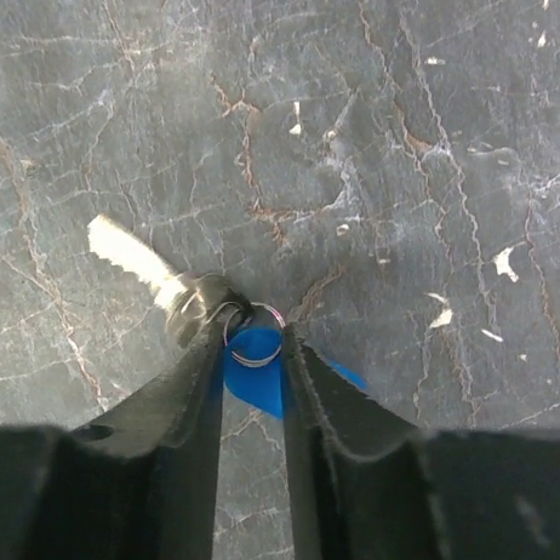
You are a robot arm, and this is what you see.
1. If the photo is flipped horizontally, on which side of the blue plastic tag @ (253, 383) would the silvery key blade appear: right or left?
right
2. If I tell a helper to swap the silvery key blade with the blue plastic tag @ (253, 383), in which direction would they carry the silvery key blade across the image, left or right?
right
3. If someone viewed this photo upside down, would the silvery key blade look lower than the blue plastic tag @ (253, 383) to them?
yes
